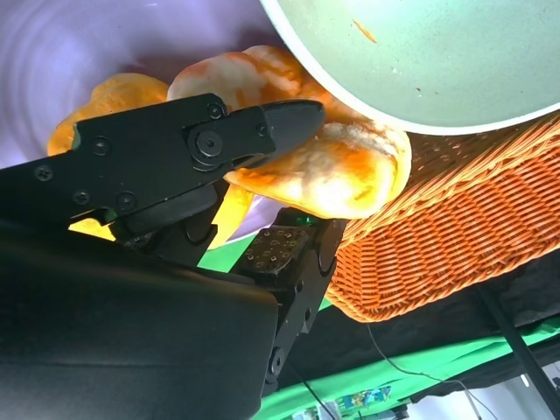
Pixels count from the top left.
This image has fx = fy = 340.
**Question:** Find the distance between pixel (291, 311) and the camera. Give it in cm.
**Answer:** 9.7 cm

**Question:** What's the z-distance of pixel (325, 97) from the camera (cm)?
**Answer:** 12.7 cm

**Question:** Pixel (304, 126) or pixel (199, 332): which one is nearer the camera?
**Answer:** pixel (199, 332)

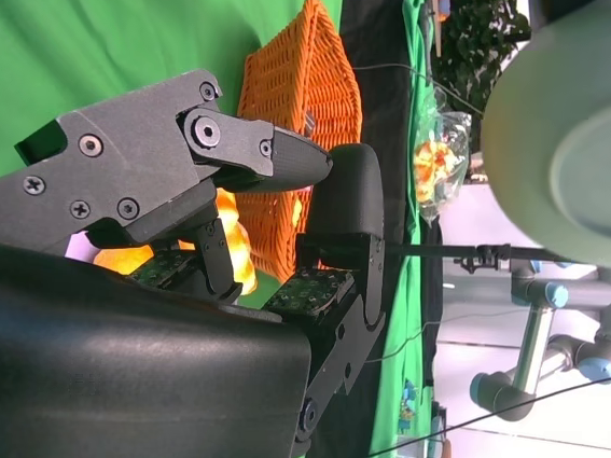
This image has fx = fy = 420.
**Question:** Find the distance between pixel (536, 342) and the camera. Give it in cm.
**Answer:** 124.4 cm

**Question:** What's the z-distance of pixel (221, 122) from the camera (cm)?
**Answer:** 11.2 cm

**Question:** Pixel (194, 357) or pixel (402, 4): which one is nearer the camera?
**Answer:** pixel (194, 357)

